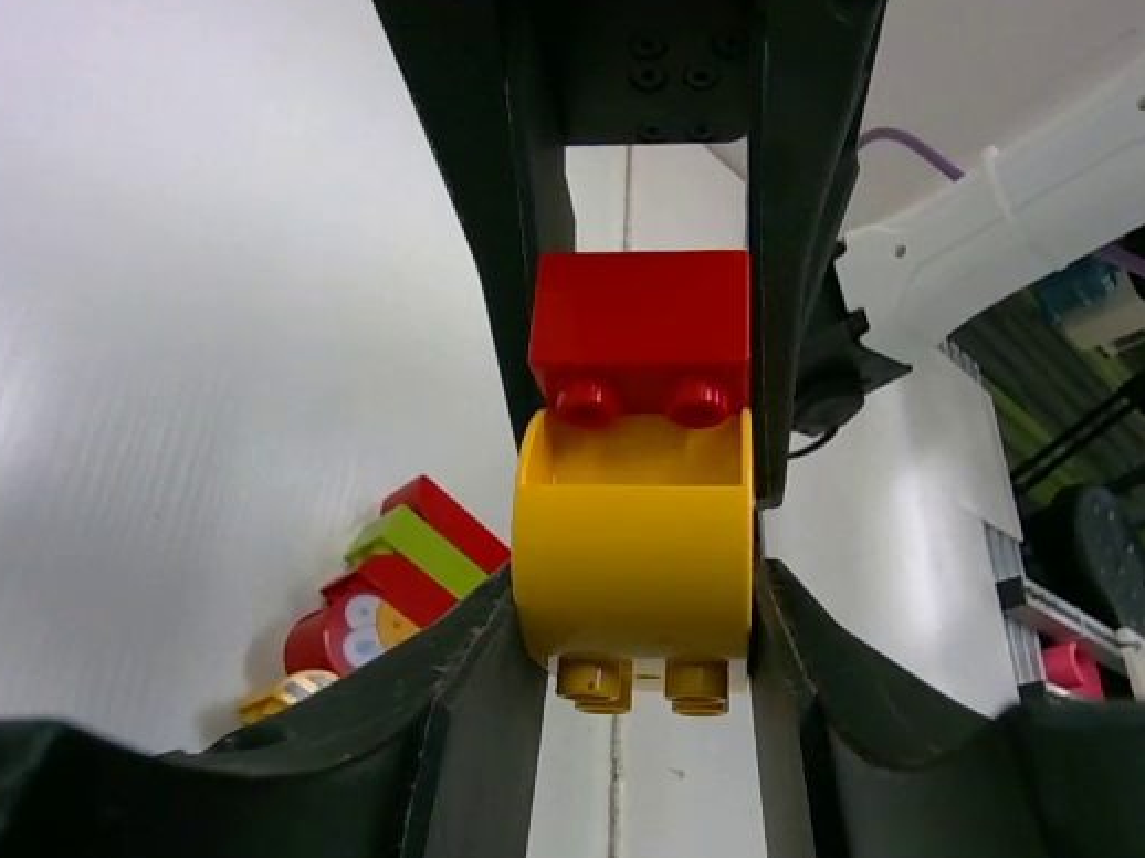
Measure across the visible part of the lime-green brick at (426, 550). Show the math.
True span ≈ 5.1 cm
Endpoints: (362, 531), (478, 566)
Span in the image = √((478 - 362)² + (566 - 531)²) = 121 px
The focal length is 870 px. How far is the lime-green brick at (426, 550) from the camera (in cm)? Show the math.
Distance = focal length · true span / span in the image = 870 · 5.1 / 121 = 36.7 cm
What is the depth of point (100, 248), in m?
0.34
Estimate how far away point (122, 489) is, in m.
0.31
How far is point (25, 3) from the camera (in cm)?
35.3
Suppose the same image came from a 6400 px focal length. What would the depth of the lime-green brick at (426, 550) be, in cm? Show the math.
Distance = focal length · true span / span in the image = 6400 · 5.1 / 121 = 269.8 cm
